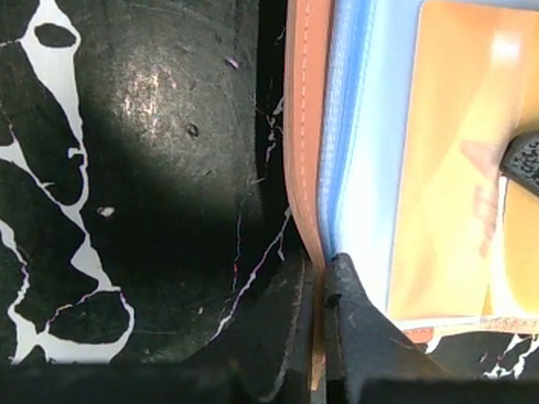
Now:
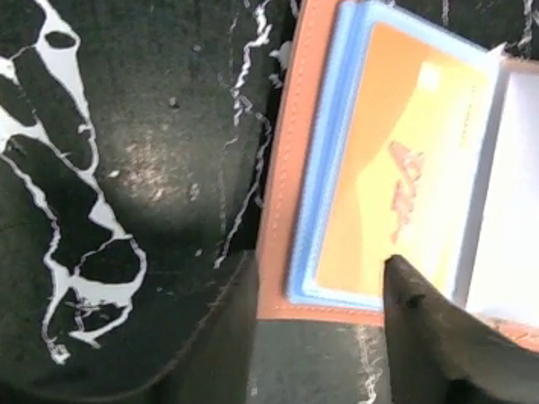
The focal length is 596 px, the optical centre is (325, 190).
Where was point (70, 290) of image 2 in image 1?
[36, 349]
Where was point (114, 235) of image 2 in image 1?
[99, 286]
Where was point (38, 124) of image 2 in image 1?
[15, 143]
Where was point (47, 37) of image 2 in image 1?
[38, 31]
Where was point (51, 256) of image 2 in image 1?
[15, 309]
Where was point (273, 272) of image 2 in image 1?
hidden
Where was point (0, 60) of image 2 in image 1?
out of view
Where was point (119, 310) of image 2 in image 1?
hidden
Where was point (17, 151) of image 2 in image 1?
out of view
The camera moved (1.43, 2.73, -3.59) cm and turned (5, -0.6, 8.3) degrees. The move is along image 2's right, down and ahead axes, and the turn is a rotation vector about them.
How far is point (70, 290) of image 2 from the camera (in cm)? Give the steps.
Match in image 1: (36, 349)
Lens distortion: small
With the camera's turn undone = (36, 349) rotated by (-5, 0.6, -8.3) degrees = (65, 446)
Parallax in y = 446 - 290 = 156 px
Pixels from centre = 446 - 190 = 256 px
Depth = (focal length * move down - pixels from centre * move ahead) / parallax = (596 * 2.73 - 256 * (-3.59)) / 156 = (1627.08 - (-919.04)) / 156 = 2546.12 / 156 = 16.3 cm
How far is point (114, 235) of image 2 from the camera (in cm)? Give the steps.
Match in image 1: (99, 286)
Lens distortion: small
With the camera's turn undone = (99, 286) rotated by (-5, 0.6, -8.3) degrees = (122, 372)
Parallax in y = 372 - 235 = 137 px
Pixels from centre = 372 - 190 = 182 px
Depth = (focal length * move down - pixels from centre * move ahead) / parallax = (596 * 2.73 - 182 * (-3.59)) / 137 = (1627.08 - (-653.38)) / 137 = 2280.46 / 137 = 16.6 cm
